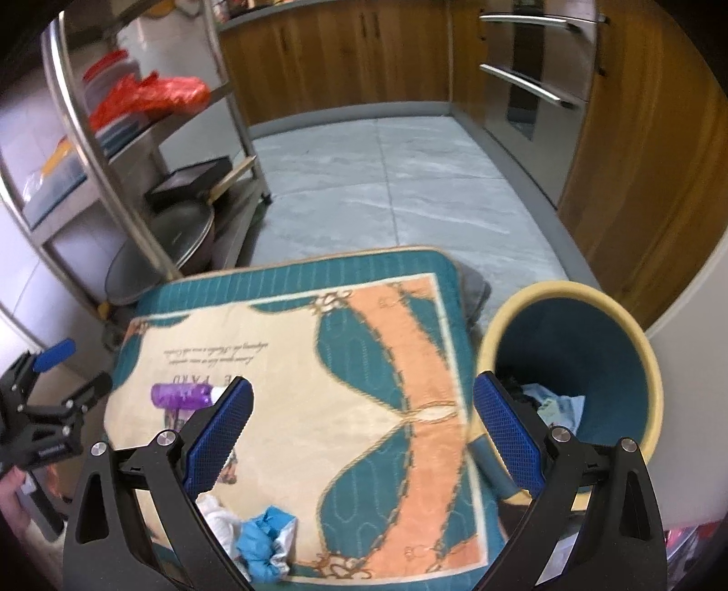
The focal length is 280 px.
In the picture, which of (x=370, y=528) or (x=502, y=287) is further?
(x=502, y=287)

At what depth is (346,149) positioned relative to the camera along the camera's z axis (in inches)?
42.97

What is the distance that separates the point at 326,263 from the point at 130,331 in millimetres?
354

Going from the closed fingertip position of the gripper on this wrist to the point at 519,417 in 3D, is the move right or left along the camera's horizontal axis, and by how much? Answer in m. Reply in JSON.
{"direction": "right", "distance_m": 0.048}

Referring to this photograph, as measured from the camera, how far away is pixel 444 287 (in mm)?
323

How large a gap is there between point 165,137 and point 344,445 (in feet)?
1.79

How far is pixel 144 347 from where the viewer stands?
1.061ft

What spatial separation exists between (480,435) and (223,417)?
0.20 metres

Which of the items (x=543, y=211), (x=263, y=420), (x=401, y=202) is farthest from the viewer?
(x=401, y=202)

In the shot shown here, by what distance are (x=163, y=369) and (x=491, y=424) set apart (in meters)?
0.39

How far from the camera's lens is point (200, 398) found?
0.824 feet

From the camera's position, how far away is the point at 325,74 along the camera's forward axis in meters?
1.09

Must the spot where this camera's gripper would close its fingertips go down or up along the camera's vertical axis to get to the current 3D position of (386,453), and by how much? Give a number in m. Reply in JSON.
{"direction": "down", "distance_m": 0.103}

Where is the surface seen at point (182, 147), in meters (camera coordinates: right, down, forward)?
(-0.699, -0.589, 0.786)

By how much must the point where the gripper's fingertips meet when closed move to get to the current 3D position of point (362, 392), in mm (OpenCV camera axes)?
(-3, 54, 138)

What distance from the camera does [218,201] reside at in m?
0.75

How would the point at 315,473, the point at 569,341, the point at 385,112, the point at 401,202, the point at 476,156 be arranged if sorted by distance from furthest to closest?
1. the point at 385,112
2. the point at 476,156
3. the point at 401,202
4. the point at 569,341
5. the point at 315,473

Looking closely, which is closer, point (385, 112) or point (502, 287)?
point (502, 287)

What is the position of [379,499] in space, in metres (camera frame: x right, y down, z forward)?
(0.013, 0.176, 0.202)

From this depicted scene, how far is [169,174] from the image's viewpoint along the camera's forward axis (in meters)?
0.73

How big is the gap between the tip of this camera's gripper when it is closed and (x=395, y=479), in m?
0.15

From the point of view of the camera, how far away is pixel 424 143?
107.2 centimetres

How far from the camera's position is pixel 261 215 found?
864 mm

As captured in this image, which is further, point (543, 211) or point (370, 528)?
point (543, 211)

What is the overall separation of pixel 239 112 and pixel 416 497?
93.5 centimetres

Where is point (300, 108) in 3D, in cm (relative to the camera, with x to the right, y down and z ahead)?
(-35.1, -105.1, 124.7)

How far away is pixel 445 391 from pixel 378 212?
0.64 meters
